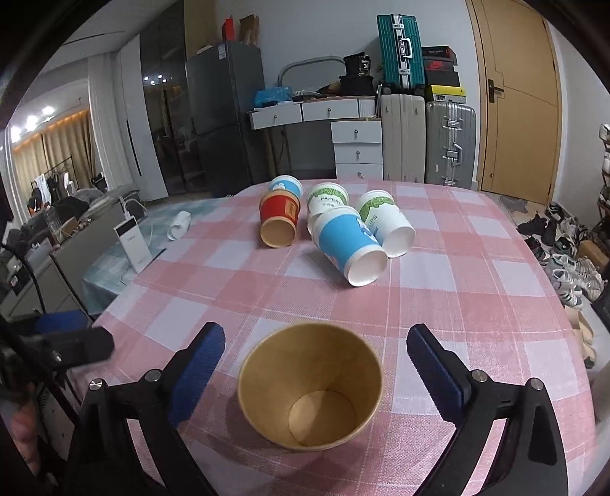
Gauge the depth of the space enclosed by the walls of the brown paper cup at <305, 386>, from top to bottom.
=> 81 millimeters
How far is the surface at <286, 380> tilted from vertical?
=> 3°
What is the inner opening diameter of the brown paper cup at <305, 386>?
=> 67 millimeters
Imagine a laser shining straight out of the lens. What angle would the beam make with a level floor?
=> 32°
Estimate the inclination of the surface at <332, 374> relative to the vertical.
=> 2°
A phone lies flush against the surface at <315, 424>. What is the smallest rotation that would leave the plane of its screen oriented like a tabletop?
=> 2°
